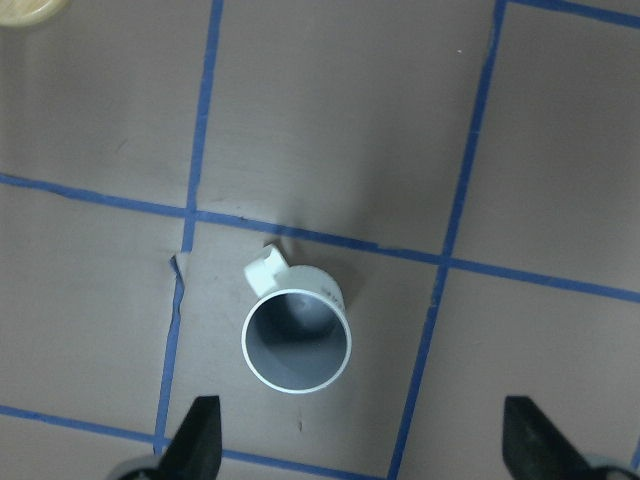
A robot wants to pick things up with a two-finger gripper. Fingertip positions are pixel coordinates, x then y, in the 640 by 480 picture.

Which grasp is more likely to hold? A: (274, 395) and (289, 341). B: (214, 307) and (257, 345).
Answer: A

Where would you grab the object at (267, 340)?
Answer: [[226, 317], [276, 321]]

